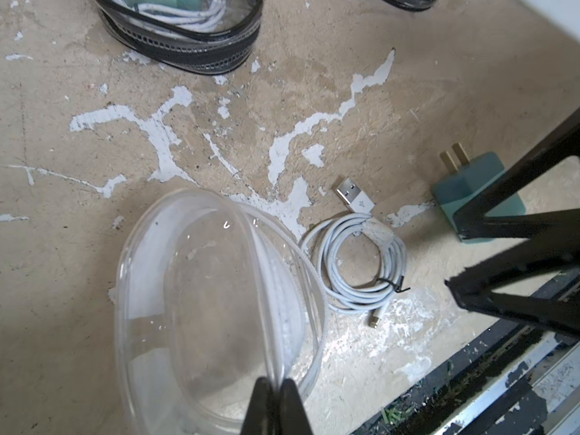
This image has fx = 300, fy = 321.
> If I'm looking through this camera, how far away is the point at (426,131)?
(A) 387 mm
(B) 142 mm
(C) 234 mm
C
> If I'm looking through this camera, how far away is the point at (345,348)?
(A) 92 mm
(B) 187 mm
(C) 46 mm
B
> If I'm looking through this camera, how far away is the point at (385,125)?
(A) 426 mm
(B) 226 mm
B
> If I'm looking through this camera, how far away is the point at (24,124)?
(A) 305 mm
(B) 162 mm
B
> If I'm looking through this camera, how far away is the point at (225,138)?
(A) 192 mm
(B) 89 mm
A
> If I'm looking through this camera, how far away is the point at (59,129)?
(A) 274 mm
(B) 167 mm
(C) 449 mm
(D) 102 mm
B
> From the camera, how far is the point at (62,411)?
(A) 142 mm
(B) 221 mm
A
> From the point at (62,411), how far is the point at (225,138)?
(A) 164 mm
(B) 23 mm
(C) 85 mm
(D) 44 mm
A
